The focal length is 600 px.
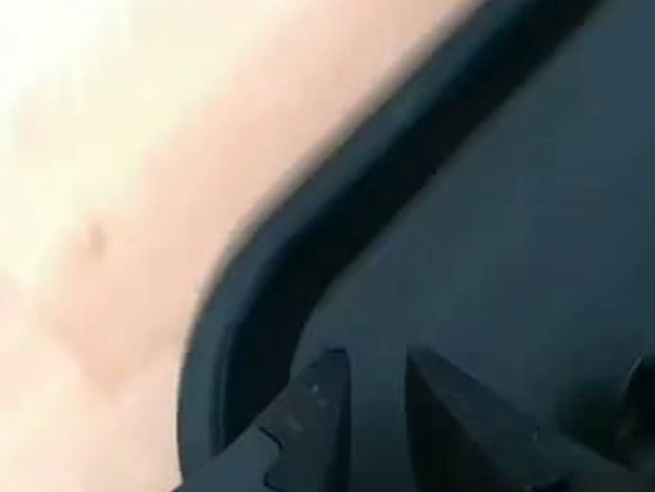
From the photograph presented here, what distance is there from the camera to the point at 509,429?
0.232ft

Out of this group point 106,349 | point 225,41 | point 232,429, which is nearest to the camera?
point 232,429

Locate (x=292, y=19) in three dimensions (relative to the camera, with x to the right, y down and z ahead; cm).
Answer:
(-1.1, -6.8, 18.4)

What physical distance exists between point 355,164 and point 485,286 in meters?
0.046

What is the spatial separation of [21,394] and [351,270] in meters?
0.091

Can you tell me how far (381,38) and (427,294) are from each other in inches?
3.11

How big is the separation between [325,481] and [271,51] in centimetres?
14.5

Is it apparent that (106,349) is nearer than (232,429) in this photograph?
No

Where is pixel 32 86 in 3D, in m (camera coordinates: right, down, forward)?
(-0.089, -0.048, 0.182)

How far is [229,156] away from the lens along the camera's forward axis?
0.170m

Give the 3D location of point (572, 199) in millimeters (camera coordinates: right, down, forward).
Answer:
(65, -12, 160)

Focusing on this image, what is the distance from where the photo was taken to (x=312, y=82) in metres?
0.177

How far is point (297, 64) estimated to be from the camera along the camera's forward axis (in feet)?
0.587

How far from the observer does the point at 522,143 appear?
0.166 meters

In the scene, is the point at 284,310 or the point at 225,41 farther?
the point at 225,41

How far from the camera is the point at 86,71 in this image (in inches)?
7.19

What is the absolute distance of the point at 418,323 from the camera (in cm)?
15.1

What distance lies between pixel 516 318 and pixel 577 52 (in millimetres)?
81

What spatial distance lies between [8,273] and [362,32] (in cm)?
12.2

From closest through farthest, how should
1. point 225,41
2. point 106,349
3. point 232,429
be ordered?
point 232,429
point 106,349
point 225,41

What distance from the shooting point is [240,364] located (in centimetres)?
13.6

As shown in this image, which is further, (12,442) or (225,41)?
(225,41)

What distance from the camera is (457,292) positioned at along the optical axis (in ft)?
0.503
